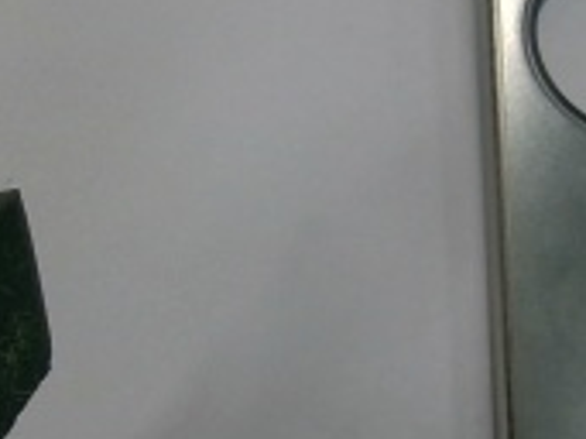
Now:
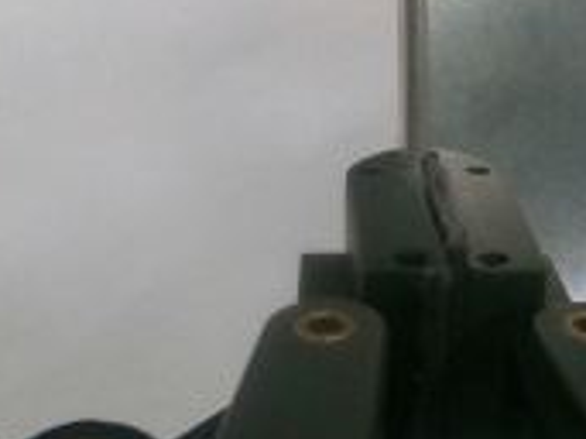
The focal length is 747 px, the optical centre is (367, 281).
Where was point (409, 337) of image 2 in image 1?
moved
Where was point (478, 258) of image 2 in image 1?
moved
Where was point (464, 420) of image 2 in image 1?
moved
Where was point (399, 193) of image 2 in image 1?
moved
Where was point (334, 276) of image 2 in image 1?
on the gripper
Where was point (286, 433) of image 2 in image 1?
on the gripper
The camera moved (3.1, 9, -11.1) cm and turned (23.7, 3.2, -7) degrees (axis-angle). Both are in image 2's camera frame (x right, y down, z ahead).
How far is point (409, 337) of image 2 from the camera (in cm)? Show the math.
Same point in image 1: it moved, so can't triangulate
Depth by eye ≈ 8.8 cm
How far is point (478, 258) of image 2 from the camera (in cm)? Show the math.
Same point in image 1: it moved, so can't triangulate
Depth by eye ≈ 8.7 cm
